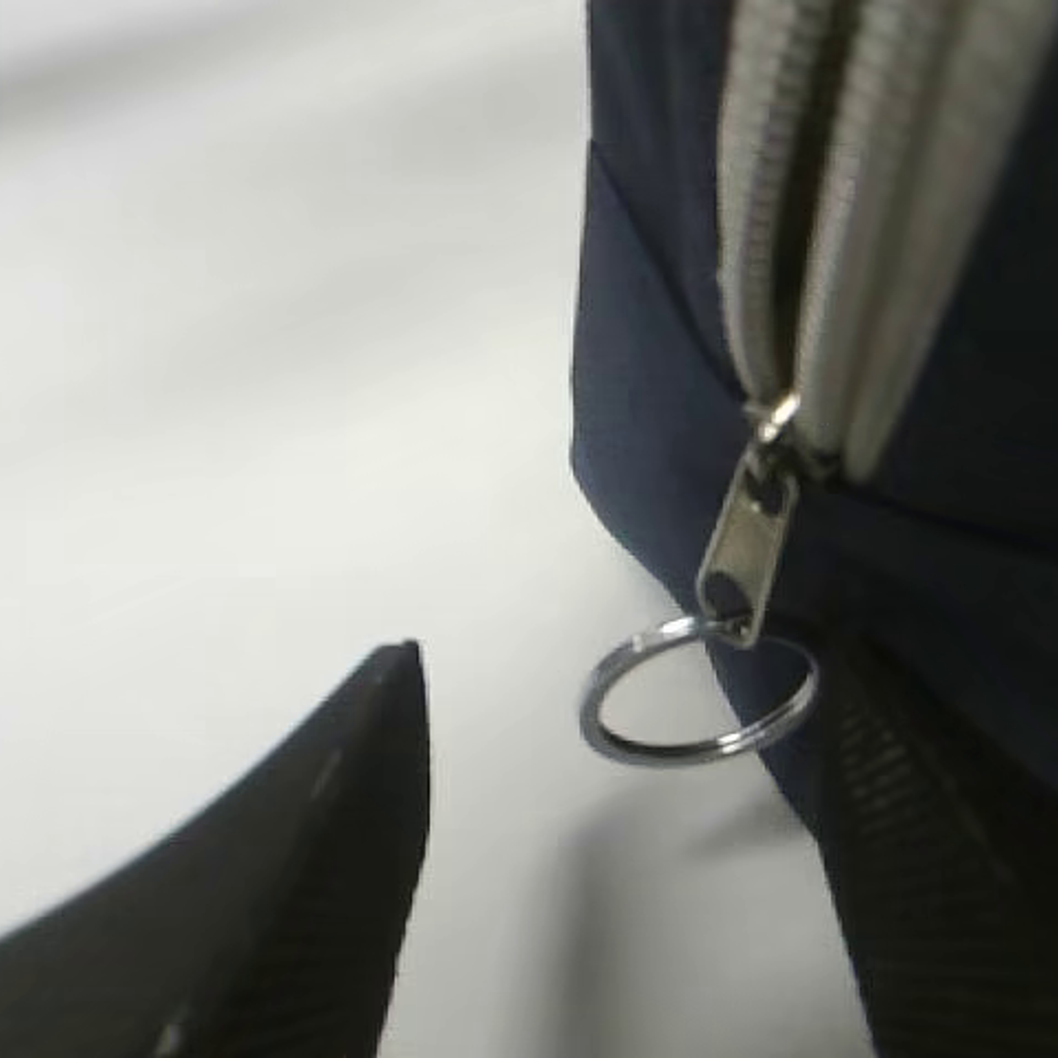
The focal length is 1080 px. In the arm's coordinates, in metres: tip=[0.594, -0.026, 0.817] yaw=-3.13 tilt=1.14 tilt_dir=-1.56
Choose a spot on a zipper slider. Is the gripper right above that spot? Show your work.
Zipper slider: pixel (739, 567)
Going straight down, the gripper lands at: (617, 913)
Gap right in the image: about 0.012 m
Gap up in the image: about 0.008 m
Image right, in the arm's axes = (cos(yaw), sin(yaw)) = (cos(-3.13), sin(-3.13)) = (-1.000, -0.012)
Image up, in the arm's axes = (-sin(yaw), cos(yaw)) = (0.012, -1.000)
Move = gap right * image right + gap up * image up = 0.012 * (-1.000, -0.012) + 0.008 * (0.012, -1.000) = (-0.012, -0.008) m
Target = tip + move = (0.594, -0.026) + (-0.012, -0.008) = (0.582, -0.034) m
Distance to move = sqrt((-0.012)^2 + (-0.008)^2) = 0.014 m
Lined up (within 0.02 m)? 0.014 < 0.02, so yes
